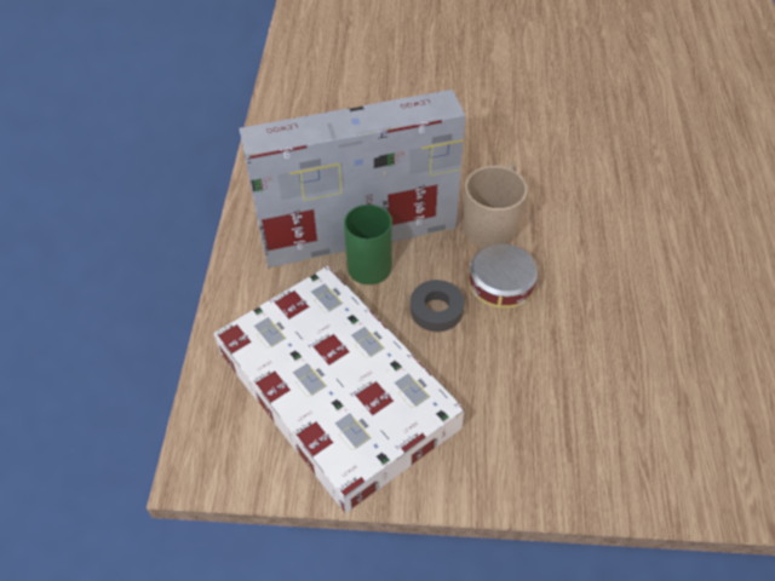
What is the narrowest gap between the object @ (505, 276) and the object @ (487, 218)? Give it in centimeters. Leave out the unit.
1.5
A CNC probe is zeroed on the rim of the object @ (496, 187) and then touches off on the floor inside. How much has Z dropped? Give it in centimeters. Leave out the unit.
7.7
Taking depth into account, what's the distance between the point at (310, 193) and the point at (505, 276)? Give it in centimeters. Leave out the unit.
26.3
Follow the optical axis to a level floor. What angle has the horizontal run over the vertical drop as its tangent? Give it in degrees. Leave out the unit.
37
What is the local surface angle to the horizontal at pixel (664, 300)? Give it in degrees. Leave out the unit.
0
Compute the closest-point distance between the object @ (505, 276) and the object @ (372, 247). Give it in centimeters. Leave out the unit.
10.2
